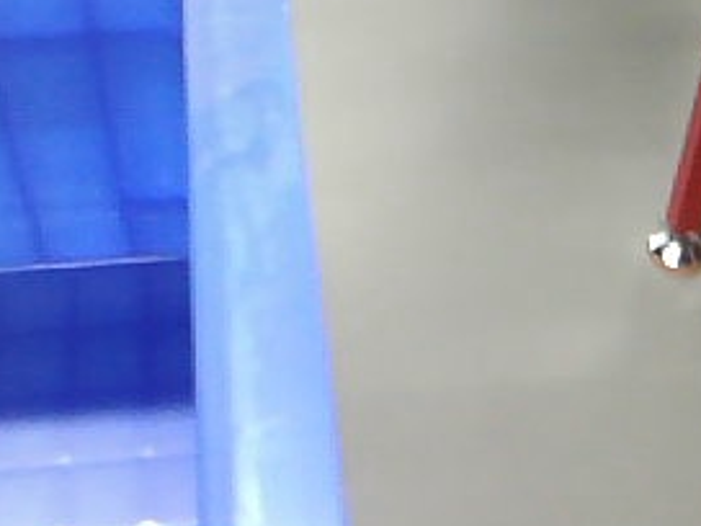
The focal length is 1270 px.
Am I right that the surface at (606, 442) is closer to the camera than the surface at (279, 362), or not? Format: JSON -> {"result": false}
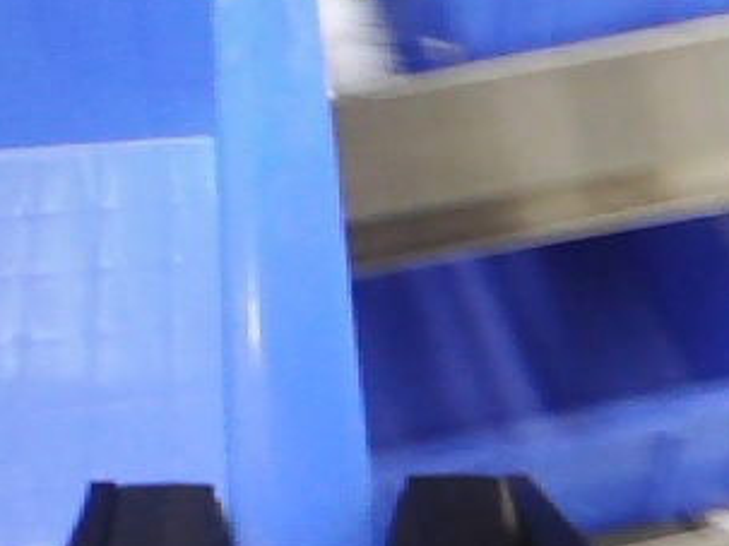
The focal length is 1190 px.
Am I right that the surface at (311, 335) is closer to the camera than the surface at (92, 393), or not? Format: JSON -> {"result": true}
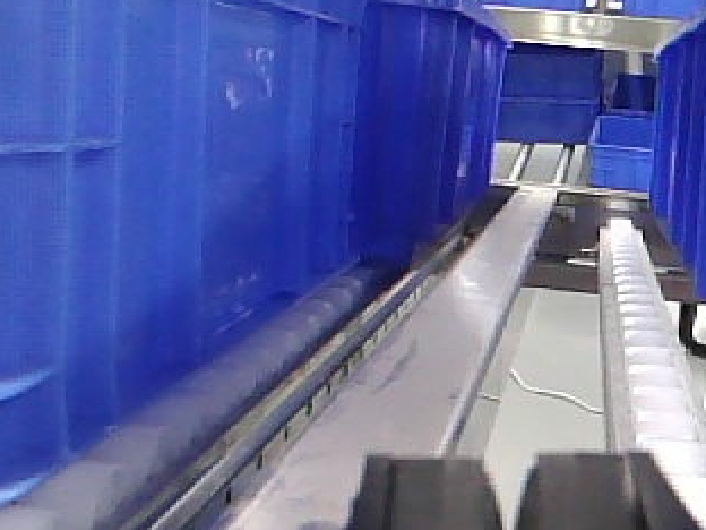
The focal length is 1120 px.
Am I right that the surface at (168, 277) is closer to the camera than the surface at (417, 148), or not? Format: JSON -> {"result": true}
